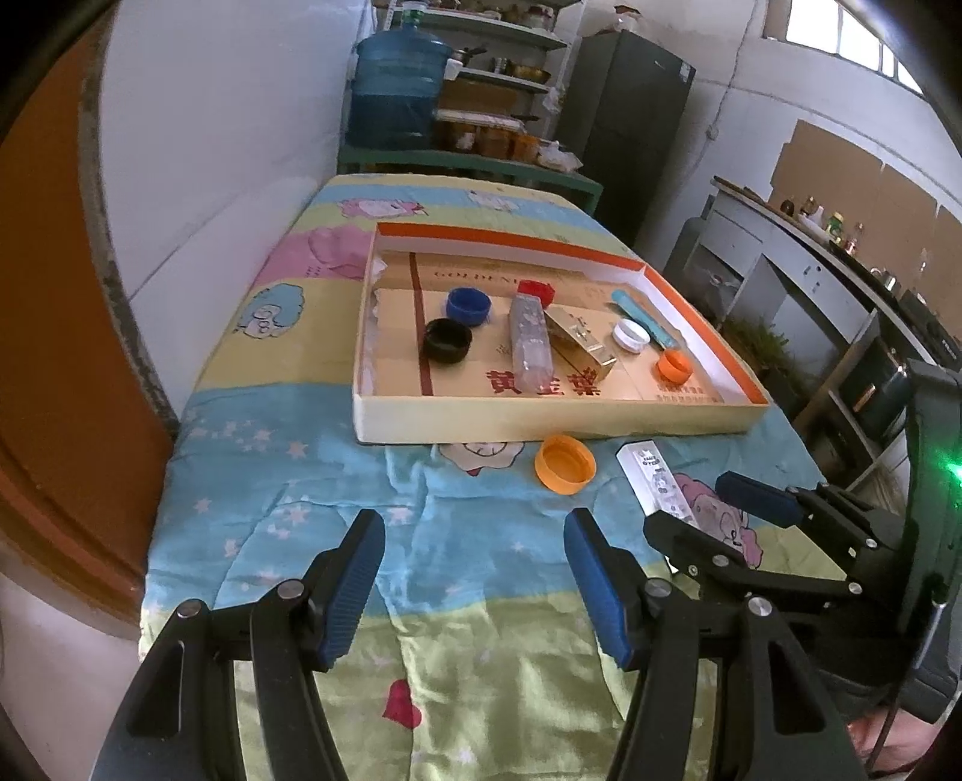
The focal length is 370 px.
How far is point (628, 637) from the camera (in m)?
0.06
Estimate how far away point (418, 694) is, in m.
0.10
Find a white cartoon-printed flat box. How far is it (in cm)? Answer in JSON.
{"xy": [658, 478], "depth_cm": 18.1}
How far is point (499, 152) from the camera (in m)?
0.91
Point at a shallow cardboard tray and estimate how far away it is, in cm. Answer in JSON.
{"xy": [540, 422], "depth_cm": 18.1}
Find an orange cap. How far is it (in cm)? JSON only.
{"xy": [564, 464], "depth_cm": 18.2}
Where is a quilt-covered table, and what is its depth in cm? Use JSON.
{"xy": [289, 517], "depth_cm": 13.9}
